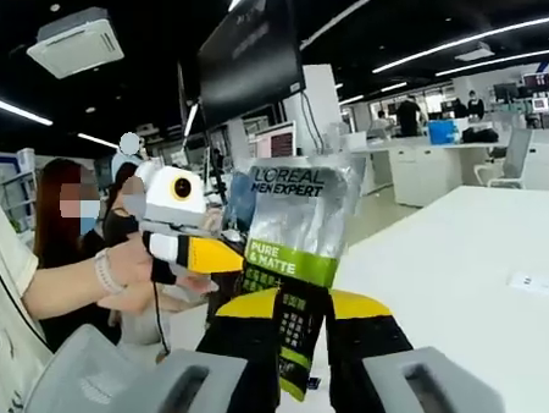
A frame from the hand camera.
1. Estimate depth: pixel <409, 4>. Report lengths in centimeters.
about 229.8 cm
2. I wonder if pixel <511, 290> is further away from the camera than pixel <345, 71>.
no
3. Pixel <275, 61> is it farther from camera than pixel <273, 318>?
yes
4. the depth at pixel <430, 208> (centimeters)?
about 79.5 cm
5. Report the depth value at pixel <294, 88>. Report lengths in centimeters.
about 50.0 cm
